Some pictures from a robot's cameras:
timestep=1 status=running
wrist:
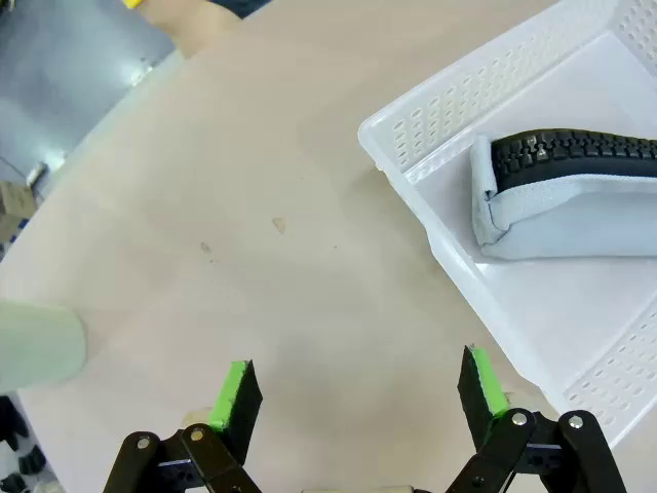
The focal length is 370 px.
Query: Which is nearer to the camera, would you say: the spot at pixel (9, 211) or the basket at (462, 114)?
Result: the basket at (462, 114)
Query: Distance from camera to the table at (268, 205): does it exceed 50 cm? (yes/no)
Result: no
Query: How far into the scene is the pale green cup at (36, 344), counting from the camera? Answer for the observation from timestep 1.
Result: about 22.8 cm
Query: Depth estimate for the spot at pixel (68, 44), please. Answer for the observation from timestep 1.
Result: about 163.2 cm
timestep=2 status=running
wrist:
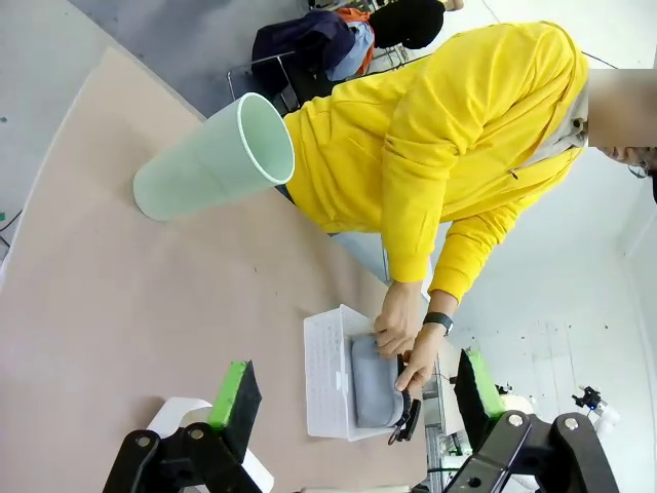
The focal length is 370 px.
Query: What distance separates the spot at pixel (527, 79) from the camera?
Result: about 52.1 cm
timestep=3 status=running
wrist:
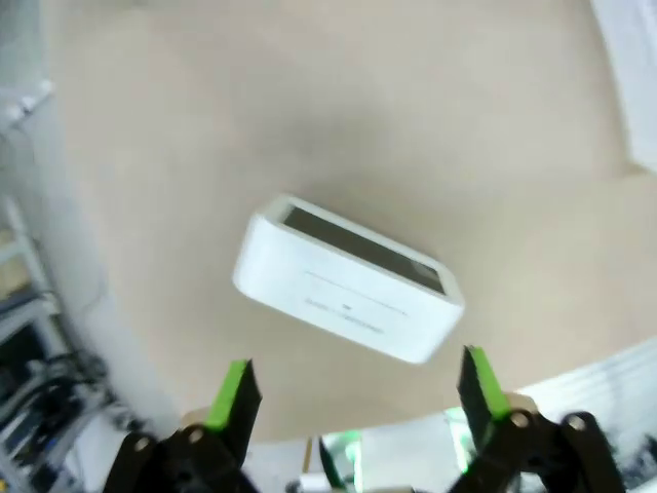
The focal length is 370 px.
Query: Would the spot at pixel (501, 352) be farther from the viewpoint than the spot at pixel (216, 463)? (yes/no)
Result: yes
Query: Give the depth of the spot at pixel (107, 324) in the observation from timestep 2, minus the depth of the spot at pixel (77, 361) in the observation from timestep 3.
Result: -105.8 cm
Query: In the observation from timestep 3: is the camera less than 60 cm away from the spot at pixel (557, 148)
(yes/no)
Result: yes
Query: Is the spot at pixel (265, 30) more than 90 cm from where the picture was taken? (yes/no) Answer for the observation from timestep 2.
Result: yes
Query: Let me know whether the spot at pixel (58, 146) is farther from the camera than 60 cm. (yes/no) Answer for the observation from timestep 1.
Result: yes
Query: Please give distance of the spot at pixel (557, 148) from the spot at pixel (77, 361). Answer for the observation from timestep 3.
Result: about 181.2 cm
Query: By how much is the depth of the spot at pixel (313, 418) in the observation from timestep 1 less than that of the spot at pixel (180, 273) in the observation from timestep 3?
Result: 5.1 cm
